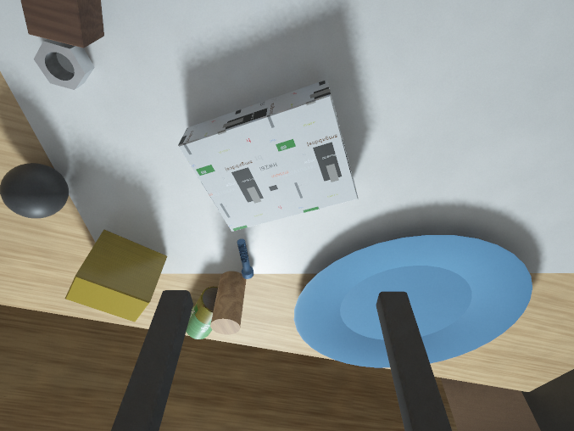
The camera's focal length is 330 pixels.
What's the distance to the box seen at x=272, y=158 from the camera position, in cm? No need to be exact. 23
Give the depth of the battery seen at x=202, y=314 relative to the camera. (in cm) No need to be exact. 35
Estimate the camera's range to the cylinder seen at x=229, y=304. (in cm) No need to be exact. 32
